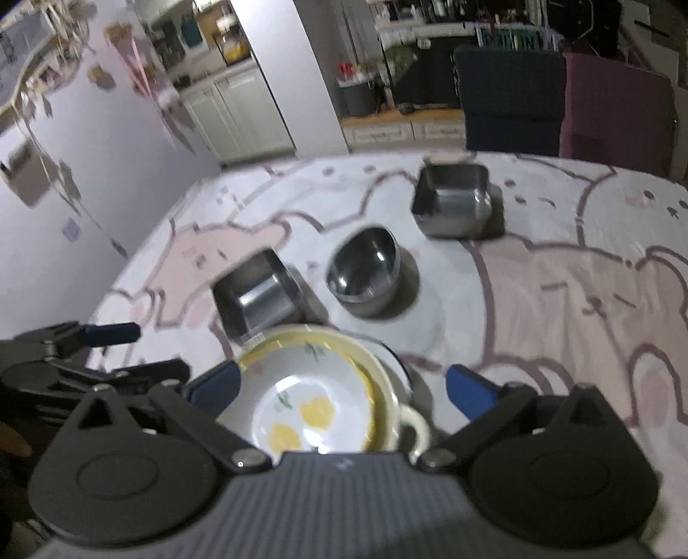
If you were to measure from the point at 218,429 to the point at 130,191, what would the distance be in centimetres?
116.9

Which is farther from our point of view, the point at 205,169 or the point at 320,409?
the point at 205,169

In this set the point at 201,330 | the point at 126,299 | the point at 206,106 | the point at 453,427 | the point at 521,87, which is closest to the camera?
the point at 453,427

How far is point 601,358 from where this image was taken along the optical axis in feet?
0.814

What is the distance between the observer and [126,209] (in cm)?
89.9

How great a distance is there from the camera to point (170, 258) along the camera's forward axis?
0.608 m

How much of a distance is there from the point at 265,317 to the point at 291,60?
2068 millimetres

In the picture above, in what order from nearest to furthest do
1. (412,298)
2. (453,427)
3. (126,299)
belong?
1. (453,427)
2. (412,298)
3. (126,299)

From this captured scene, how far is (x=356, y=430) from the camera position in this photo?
0.849 feet

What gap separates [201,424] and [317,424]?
8.94 inches

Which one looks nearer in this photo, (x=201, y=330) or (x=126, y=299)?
(x=201, y=330)

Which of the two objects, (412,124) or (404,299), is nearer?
(404,299)

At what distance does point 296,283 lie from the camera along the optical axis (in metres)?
0.377

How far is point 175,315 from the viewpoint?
485mm

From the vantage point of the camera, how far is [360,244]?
1.341ft

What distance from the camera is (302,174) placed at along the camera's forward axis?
639 millimetres

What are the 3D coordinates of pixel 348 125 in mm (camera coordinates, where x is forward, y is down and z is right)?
(2062, -1185, 34)

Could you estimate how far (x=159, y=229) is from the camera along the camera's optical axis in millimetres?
721

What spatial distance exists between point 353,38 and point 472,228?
230.2cm

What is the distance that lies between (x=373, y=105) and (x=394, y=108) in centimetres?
15.6

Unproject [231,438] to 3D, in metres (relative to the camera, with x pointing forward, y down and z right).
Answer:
(0.064, 0.033, -0.025)

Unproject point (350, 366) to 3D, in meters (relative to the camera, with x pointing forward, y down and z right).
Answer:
(0.274, 0.064, 0.005)

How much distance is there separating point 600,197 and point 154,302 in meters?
0.800
